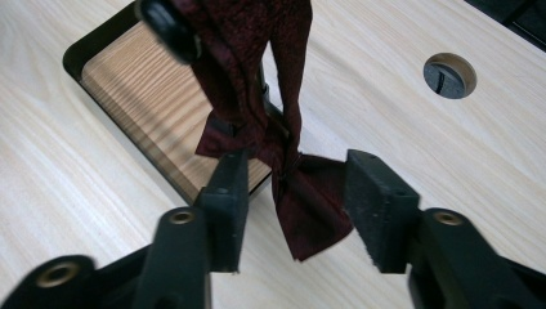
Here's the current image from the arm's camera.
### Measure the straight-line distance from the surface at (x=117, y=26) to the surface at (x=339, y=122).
about 9 inches

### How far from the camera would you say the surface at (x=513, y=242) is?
about 9 inches

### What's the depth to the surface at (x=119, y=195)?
about 9 inches

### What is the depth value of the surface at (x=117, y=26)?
about 10 inches

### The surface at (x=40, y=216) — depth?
about 9 inches

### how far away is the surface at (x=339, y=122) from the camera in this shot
about 10 inches

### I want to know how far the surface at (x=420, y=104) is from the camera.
about 10 inches

